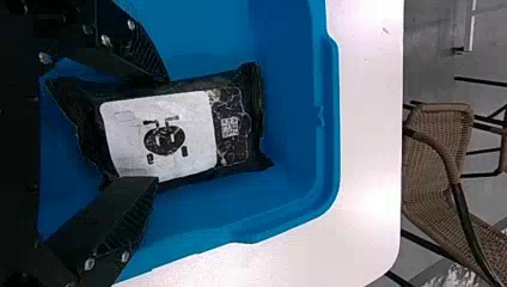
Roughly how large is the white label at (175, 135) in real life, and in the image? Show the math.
Actual span ≈ 6.6 cm
Opposite edges: (108, 145), (213, 131)
Span in the image = √((213 − 108)² + (145 − 131)²) = 106 px
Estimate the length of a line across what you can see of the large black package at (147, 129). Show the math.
Actual span ≈ 12.3 cm
Opposite edges: (78, 135), (262, 121)
Span in the image = √((262 − 78)² + (135 − 121)²) = 185 px
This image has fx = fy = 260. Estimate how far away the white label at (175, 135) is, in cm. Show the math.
Depth = focal length × actual span ÷ span in the image = 260 × 6.6 ÷ 106 = 16.2 cm
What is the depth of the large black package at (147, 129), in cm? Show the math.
Depth = focal length × actual span ÷ span in the image = 260 × 12.3 ÷ 185 = 17.3 cm
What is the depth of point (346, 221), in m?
0.312
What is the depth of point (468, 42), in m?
1.607
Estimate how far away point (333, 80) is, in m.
0.170
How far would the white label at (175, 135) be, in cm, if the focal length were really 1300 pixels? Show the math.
Depth = focal length × actual span ÷ span in the image = 1300 × 6.6 ÷ 106 = 80.9 cm
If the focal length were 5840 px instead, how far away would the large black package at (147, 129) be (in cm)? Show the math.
Depth = focal length × actual span ÷ span in the image = 5840 × 12.3 ÷ 185 = 388.3 cm
